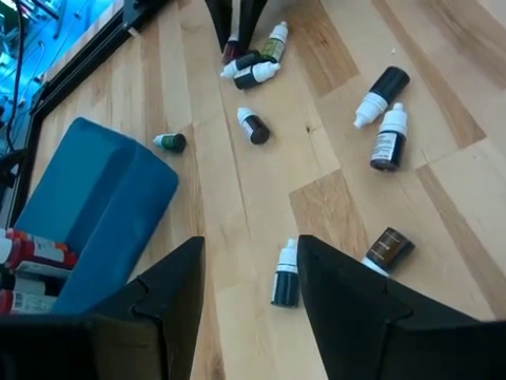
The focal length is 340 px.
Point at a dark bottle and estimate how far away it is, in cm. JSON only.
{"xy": [285, 277], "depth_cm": 23.7}
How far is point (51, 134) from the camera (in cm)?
67.2
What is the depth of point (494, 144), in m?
0.203
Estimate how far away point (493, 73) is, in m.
0.218
